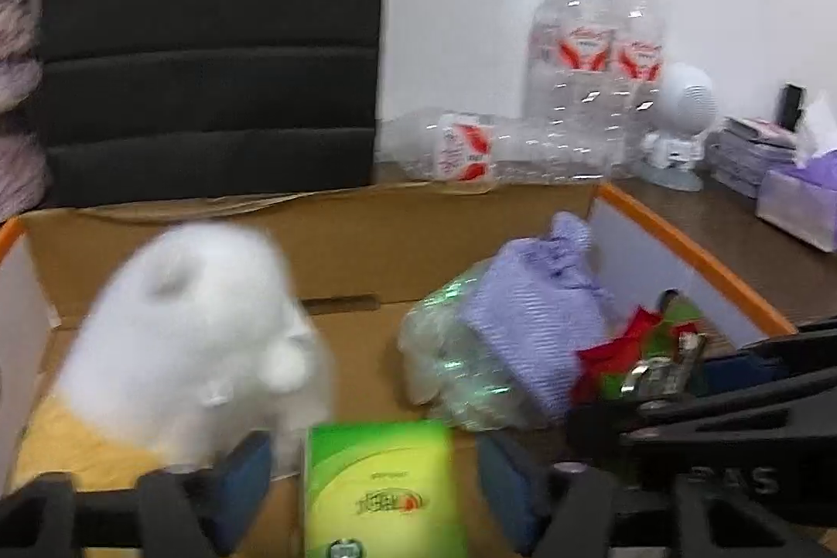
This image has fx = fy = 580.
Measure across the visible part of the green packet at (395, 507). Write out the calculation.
Actual size: about 4.8 cm
Edge pixels: (304, 511), (456, 506)
Size in pixels = sqrt((456 - 304)^2 + (511 - 506)^2) = 152 px
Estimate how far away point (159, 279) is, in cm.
13.1
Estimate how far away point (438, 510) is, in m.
0.171
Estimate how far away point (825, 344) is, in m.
0.145
